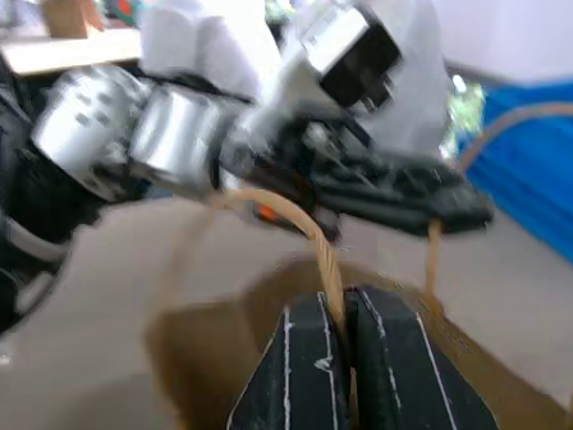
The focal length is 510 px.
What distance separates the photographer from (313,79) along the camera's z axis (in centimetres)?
25.7

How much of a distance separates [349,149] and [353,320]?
18.3 cm

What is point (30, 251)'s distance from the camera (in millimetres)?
287

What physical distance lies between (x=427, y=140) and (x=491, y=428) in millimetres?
871

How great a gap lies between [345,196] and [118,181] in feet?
0.441

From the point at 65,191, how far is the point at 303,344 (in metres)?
0.247

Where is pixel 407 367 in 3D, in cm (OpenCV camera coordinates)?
(1.6, 2.1, 6.7)

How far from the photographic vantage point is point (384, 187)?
228 mm

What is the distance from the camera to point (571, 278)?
0.500m

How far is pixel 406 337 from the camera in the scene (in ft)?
0.238

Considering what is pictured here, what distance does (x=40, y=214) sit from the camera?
0.282 m

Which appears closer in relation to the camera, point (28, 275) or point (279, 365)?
point (279, 365)

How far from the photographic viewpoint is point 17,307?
0.294m

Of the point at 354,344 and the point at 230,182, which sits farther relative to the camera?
the point at 230,182

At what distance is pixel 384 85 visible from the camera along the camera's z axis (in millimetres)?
255

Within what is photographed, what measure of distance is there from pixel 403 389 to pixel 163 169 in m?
0.237

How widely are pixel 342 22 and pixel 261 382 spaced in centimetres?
21.3

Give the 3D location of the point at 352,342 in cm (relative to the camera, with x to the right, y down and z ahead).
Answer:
(1.1, 2.2, 8.4)

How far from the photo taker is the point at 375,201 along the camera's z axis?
22.9 centimetres

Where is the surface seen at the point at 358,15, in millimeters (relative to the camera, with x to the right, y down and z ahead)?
(34, -93, 241)
